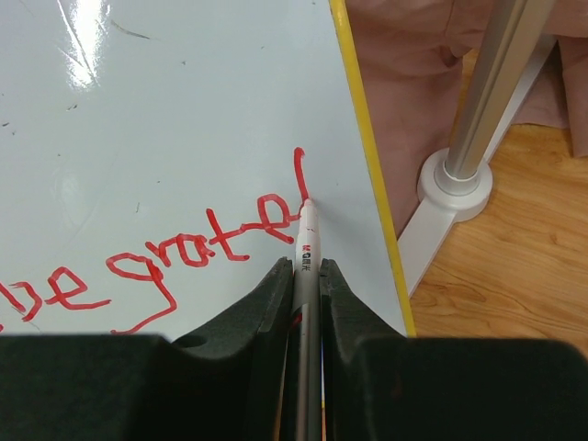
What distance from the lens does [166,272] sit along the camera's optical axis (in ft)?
0.671

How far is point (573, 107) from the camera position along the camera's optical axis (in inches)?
12.29

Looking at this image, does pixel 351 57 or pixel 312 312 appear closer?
pixel 312 312

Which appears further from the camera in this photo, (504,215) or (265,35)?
(504,215)

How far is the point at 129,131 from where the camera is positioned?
16.8 centimetres

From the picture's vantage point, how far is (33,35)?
149 mm

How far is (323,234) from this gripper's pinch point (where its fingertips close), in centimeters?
5.1

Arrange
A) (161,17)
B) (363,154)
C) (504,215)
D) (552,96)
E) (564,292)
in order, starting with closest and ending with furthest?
(161,17)
(363,154)
(564,292)
(504,215)
(552,96)

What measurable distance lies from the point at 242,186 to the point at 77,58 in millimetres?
80

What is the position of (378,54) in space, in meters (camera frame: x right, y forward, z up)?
(0.067, 0.303, 0.129)

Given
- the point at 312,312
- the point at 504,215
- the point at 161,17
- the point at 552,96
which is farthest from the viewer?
the point at 552,96

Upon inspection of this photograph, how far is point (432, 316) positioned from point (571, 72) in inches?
9.12

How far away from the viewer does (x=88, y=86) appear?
0.521ft

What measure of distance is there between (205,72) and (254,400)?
0.432 feet

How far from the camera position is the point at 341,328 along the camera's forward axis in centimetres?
8.3

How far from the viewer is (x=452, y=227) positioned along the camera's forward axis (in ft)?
1.058

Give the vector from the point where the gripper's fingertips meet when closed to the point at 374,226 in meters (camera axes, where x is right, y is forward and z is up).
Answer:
(0.035, 0.048, 0.016)

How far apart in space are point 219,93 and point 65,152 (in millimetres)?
69

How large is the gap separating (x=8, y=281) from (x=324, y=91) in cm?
17.5

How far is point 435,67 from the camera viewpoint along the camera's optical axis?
1.076 ft

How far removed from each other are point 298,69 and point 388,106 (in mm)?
210

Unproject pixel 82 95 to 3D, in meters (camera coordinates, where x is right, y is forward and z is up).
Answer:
(-0.082, 0.160, 0.049)

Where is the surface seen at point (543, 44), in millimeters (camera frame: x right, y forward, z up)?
(231, 344, 163)

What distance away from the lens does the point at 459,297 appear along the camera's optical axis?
0.994ft

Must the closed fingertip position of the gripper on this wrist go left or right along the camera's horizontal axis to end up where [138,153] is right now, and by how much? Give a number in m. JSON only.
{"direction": "left", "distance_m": 0.071}

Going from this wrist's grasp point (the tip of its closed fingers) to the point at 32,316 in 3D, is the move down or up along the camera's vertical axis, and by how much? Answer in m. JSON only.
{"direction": "down", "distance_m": 0.030}

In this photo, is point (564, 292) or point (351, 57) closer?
point (351, 57)
